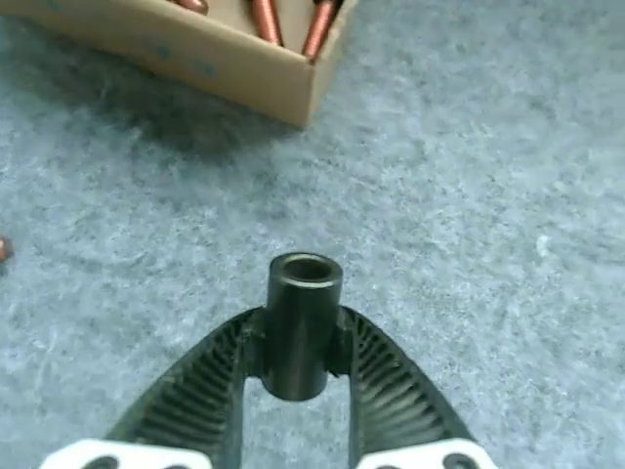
Input: How far is point column 237, row 279 from where the picture was taken, in cm?
Output: 17.9 centimeters.
Input: How far is the sleeve at column 304, row 283 from where the picture was taken, in cm?
Output: 10.7 centimeters.
Input: How far is point column 594, row 297 from where the picture was taken, in cm?
Output: 18.4 centimeters.
Input: How far is point column 234, row 233 from where the picture was taken, in cm?
Output: 18.3 centimeters.
Input: How far is point column 323, row 434 from where the picture was taken, in cm?
Output: 17.0 centimeters.
Input: How far is point column 111, row 116 from where the picture was taken, in cm?
Output: 18.9 centimeters.
Input: Tell me the distance from the camera to point column 267, row 79. Give it in cm.
Output: 16.2 centimeters.
